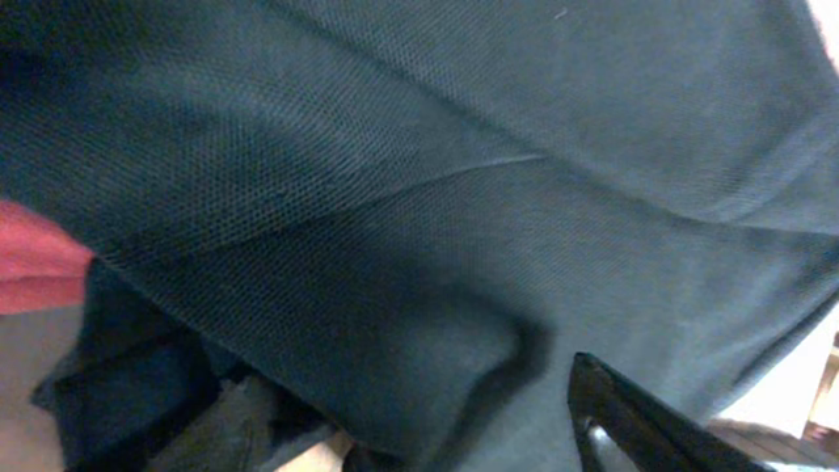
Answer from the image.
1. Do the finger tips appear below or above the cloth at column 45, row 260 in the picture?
below
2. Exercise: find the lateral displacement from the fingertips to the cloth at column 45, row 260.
left 6.6 cm
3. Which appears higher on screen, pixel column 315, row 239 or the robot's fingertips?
pixel column 315, row 239
